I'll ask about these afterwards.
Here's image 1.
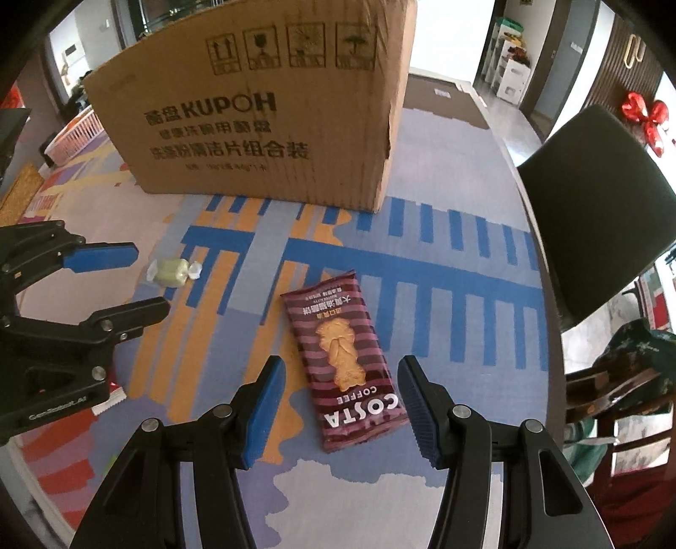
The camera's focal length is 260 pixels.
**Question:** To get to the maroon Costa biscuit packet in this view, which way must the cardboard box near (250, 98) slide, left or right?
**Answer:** right

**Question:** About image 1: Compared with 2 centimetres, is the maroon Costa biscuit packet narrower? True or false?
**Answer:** false

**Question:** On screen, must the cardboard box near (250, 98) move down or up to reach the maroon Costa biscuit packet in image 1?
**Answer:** down

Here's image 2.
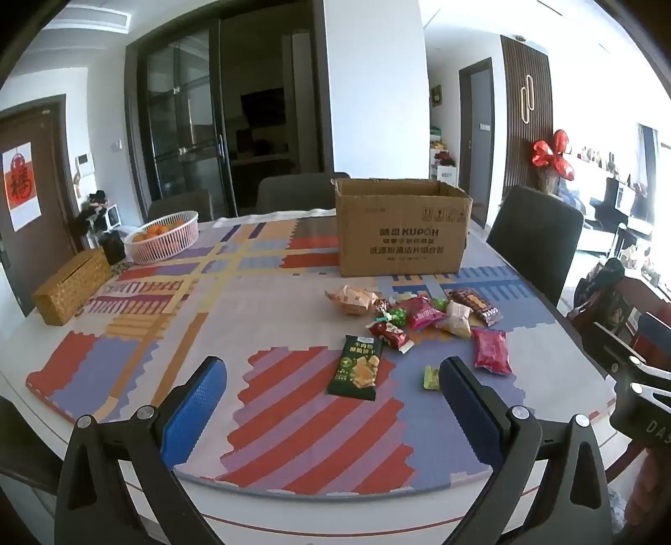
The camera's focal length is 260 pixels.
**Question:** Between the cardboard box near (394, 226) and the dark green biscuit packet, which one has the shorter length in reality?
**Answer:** the dark green biscuit packet

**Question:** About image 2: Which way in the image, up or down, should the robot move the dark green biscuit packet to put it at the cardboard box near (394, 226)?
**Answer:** up

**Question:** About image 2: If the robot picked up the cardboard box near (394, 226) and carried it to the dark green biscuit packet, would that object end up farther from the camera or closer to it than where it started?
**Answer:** closer

